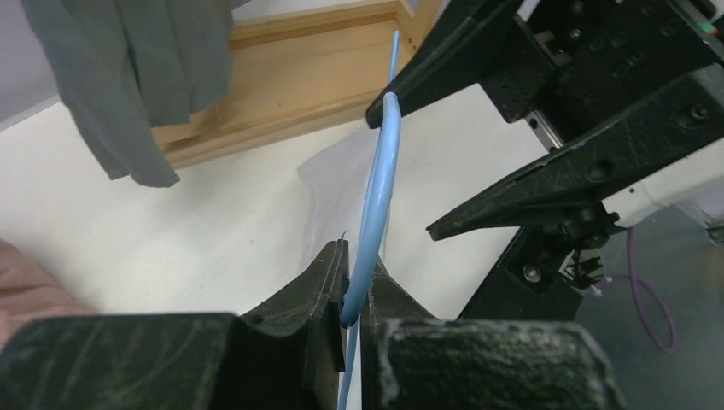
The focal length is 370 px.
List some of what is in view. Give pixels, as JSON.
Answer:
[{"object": "hanger", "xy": [376, 196]}]

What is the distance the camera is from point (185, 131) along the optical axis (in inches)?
23.57

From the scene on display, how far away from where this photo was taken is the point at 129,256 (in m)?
0.507

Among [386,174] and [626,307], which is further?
[626,307]

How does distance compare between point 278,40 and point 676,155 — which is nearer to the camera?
point 676,155

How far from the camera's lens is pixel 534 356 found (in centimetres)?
3.1

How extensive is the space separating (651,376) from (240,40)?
88.8 cm

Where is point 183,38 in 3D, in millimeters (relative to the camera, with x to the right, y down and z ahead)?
(-187, -174, 374)

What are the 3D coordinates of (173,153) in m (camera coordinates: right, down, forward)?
(-0.284, -0.082, 0.540)

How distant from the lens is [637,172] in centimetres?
14.3

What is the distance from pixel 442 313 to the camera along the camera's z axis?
0.548 meters

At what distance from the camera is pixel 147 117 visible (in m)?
0.392

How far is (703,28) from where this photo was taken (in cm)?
12.8

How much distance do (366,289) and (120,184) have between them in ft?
1.930

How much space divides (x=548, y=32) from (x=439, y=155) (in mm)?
490

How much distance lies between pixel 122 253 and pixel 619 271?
782mm

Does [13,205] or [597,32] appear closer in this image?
[597,32]

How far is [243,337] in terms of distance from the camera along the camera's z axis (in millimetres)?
37
